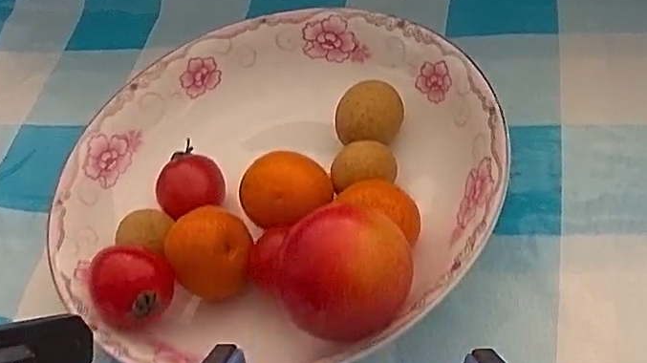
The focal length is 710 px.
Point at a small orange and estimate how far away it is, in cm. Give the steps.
Pixel: (207, 252)
Edges: (191, 212), (233, 296)
Apparent span = sqrt((233 - 191)^2 + (296 - 212)^2) = 94 px
Physical span: about 3.3 cm
Distance from the camera = focal length * physical span / apparent span = 710 * 3.3 / 94 = 24.9 cm
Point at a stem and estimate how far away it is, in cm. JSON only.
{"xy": [187, 150], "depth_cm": 30.4}
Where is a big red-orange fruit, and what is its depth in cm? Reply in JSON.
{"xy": [346, 271], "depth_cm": 20.4}
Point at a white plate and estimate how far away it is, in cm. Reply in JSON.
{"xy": [289, 71], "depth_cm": 32.1}
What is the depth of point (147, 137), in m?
0.31
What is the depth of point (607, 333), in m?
0.23
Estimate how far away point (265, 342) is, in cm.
24.5
